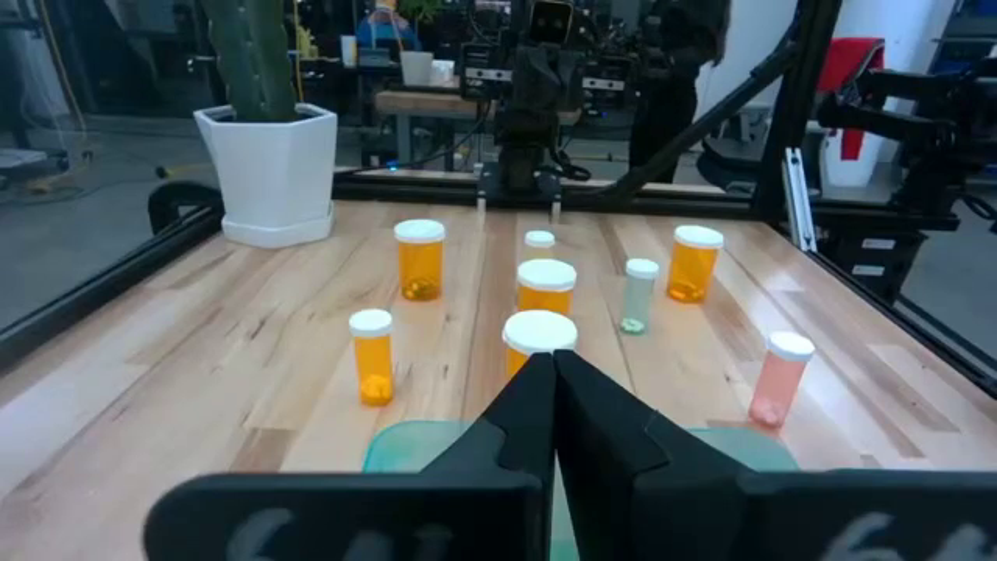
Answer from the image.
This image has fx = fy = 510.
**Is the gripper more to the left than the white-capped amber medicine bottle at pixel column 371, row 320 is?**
No

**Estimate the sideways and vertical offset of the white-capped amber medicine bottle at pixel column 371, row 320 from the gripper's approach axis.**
Left: 95mm, down: 75mm

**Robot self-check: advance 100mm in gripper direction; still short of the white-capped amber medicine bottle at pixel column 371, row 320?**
Yes

